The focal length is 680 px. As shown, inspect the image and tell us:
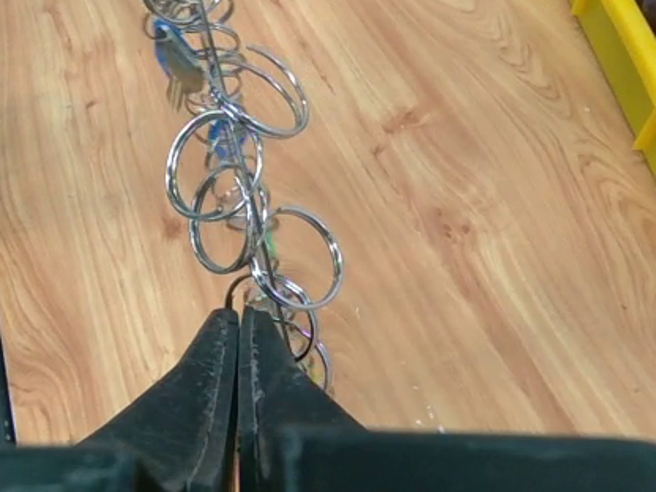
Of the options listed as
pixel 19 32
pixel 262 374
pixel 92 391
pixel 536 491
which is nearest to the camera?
pixel 536 491

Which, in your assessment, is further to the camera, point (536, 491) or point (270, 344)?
point (270, 344)

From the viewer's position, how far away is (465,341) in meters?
0.376

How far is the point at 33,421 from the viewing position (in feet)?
1.141

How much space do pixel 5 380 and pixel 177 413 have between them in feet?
1.062

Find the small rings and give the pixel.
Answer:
[216, 164]

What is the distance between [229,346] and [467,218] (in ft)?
1.044

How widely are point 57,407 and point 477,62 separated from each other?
14.09 inches

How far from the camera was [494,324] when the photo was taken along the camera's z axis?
0.382 metres

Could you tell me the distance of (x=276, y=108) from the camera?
0.469 m

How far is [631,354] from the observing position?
0.373 metres

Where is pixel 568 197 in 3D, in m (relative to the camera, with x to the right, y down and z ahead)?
(0.142, -0.029, 0.427)

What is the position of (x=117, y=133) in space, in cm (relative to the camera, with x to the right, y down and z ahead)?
(-14.7, -7.9, 45.7)

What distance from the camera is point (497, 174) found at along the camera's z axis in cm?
43.6

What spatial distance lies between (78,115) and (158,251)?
0.136m

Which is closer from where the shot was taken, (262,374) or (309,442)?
(309,442)

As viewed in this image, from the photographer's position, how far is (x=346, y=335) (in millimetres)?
377

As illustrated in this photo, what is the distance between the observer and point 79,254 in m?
0.404
